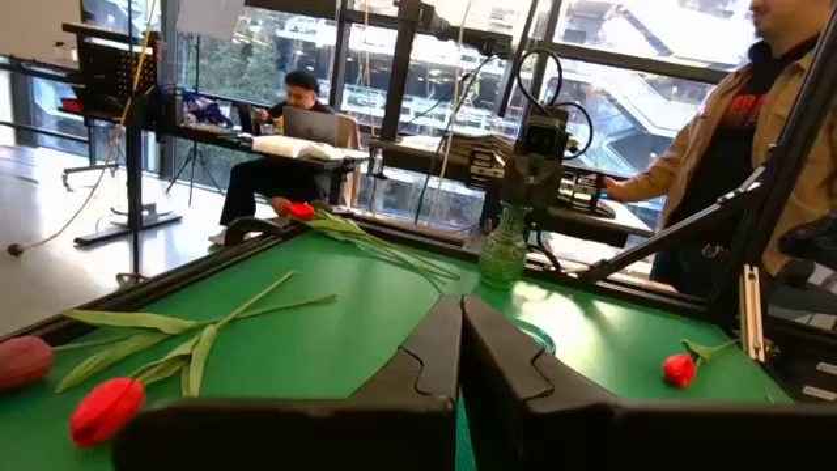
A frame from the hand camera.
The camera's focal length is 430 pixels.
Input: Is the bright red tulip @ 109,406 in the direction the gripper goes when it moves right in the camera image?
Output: No.
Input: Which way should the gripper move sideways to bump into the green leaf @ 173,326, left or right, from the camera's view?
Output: Left.
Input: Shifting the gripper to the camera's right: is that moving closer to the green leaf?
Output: No.
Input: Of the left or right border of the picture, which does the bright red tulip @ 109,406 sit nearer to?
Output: Left.
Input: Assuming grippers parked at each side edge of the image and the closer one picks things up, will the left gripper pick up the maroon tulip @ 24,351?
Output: Yes.
